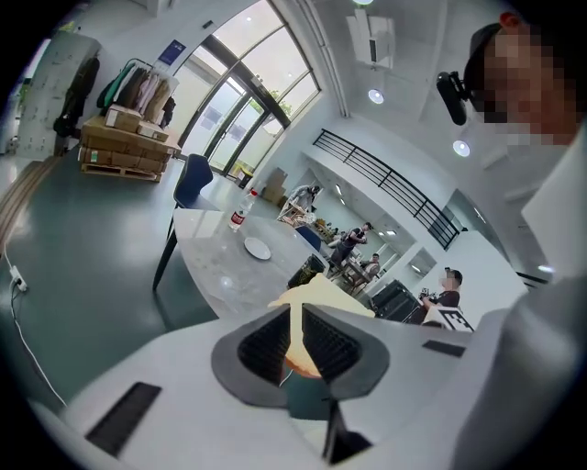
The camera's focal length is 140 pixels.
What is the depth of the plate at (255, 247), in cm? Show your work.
Real span ≈ 15.3 cm
Edges: (247, 237), (268, 258)
Apparent span = √((268 − 247)² + (258 − 237)²) = 30 px
Depth = focal length × real span ÷ apparent span = 140 × 15.3 ÷ 30 = 71.4 cm
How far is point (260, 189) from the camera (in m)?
4.885
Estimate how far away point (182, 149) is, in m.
2.491
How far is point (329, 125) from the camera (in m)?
4.626
